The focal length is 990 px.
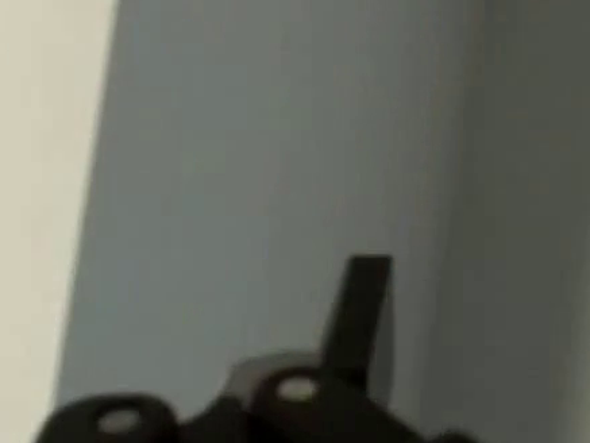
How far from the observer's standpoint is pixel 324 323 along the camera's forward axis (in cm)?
84.3

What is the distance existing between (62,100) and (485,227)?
0.501 m

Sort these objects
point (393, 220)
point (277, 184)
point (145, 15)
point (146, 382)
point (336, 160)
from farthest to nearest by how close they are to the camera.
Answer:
point (393, 220)
point (336, 160)
point (277, 184)
point (146, 382)
point (145, 15)

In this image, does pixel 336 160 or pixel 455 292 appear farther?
pixel 455 292

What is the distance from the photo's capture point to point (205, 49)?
660 mm

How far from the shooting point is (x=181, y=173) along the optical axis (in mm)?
661

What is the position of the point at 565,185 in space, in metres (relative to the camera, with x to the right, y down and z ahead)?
(0.263, -0.035, 0.942)

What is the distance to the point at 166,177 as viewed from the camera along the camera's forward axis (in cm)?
64.9

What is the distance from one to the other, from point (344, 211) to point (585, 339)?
0.910 feet

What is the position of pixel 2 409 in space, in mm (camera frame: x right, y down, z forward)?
(-170, 112, 635)

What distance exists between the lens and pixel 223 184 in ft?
2.293

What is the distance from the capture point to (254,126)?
717mm

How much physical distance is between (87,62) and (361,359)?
20.00 inches

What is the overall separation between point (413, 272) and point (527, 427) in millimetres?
188

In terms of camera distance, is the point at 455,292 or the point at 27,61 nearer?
the point at 27,61

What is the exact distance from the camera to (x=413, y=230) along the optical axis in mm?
953

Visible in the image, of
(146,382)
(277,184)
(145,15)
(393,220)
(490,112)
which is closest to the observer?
(145,15)

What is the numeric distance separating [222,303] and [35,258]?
0.144 m

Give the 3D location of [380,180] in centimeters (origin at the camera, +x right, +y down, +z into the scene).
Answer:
(7.6, -3.7, 88.0)

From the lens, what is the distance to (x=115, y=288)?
2.070 feet

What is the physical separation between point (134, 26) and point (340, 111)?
0.785ft

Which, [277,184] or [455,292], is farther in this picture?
[455,292]

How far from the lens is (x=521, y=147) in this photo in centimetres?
96.9
